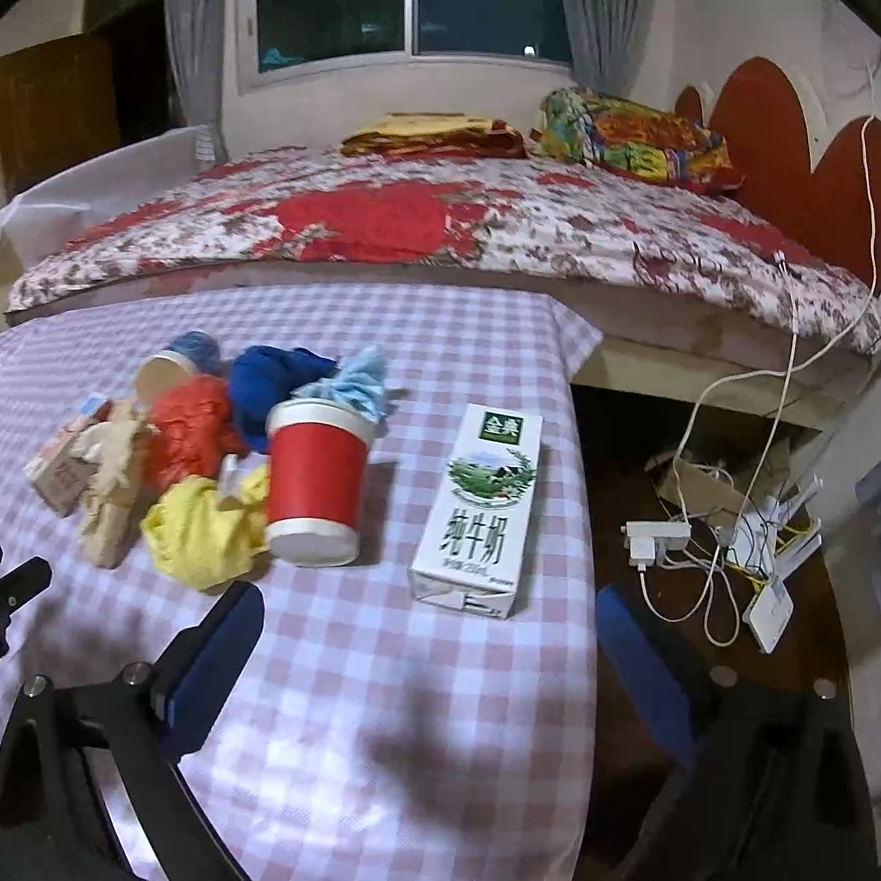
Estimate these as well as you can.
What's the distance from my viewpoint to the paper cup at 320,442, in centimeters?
About 22.5 cm.
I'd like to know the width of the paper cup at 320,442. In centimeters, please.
About 5.2 cm.
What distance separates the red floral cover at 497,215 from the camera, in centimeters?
About 45.7 cm.
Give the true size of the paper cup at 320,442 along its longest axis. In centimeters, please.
About 9.6 cm.
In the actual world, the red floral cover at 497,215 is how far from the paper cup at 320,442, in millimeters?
About 412 mm.
